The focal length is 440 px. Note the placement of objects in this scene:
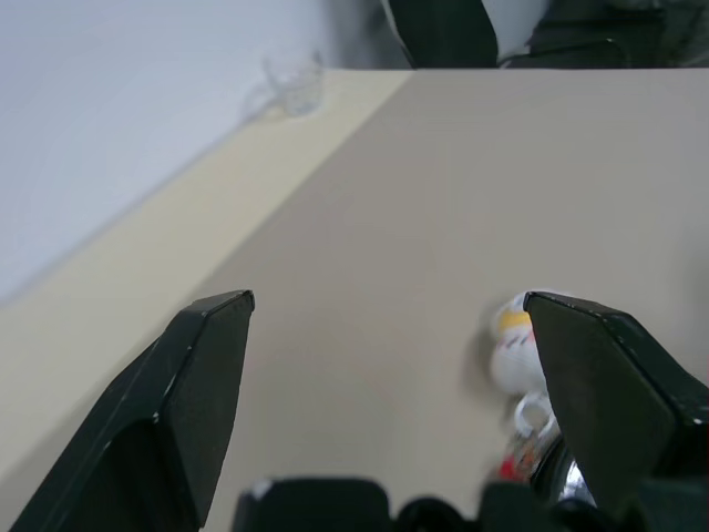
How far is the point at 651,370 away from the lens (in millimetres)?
65

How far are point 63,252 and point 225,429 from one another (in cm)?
58.0

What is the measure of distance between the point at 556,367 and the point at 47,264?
2.006ft

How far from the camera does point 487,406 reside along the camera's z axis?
29.1 cm

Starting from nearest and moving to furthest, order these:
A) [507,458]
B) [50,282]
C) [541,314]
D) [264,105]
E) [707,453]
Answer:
[707,453], [541,314], [507,458], [50,282], [264,105]

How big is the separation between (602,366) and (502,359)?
0.670ft

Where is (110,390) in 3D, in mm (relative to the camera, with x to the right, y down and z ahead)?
(-35, 18, 63)

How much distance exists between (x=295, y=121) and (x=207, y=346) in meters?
0.71

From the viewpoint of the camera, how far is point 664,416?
61mm

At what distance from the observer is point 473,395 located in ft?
0.98

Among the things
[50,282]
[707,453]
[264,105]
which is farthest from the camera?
[264,105]

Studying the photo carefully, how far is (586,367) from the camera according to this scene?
7.7cm

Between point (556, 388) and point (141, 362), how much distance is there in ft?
0.26

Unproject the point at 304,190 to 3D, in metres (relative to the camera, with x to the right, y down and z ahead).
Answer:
(-0.064, -0.102, 0.562)

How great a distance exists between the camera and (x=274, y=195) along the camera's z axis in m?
0.57

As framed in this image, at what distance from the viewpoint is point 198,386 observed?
0.226ft

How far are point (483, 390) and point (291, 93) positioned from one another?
66.6 centimetres

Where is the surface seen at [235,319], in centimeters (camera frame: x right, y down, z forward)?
(-2.5, 1.1, 9.2)

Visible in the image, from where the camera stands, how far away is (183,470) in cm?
6.3

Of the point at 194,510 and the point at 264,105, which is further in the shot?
the point at 264,105

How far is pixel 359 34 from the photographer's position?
935 mm

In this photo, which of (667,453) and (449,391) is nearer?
(667,453)
